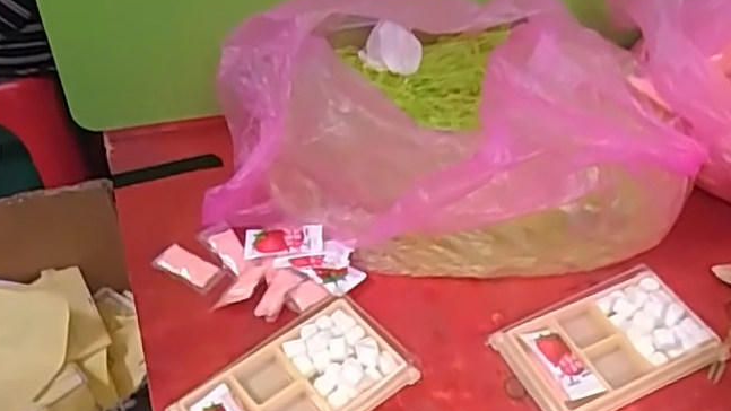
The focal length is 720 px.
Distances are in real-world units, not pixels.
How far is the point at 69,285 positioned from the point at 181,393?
88.3 centimetres

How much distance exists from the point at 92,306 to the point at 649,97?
100.1 centimetres

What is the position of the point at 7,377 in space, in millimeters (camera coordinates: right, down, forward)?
(-550, 264, 1106)

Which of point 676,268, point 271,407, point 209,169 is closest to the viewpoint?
point 271,407

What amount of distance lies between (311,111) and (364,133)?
1.76 inches

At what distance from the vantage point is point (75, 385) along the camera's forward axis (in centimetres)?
105.8

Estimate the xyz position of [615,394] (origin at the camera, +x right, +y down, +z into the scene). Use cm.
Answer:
(15.5, 11.7, 44.5)

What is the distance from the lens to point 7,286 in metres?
1.138

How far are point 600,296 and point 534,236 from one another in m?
0.061

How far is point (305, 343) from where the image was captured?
0.466 m

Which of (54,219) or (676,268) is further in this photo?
(54,219)

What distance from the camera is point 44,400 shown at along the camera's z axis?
1.027 m

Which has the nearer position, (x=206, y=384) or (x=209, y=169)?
(x=206, y=384)

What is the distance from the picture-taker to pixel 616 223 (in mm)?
507

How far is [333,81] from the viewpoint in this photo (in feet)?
1.730

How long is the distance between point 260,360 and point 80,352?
0.814 metres

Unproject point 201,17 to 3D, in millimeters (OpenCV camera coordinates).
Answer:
(-125, -143, 545)

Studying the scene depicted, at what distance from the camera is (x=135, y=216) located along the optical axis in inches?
21.95

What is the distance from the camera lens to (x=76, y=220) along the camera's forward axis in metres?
1.143

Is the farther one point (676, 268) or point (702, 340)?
point (676, 268)

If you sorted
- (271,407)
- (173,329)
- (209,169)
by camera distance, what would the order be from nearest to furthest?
(271,407) < (173,329) < (209,169)

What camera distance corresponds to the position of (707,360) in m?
0.473

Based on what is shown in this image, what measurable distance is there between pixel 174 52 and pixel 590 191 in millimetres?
373
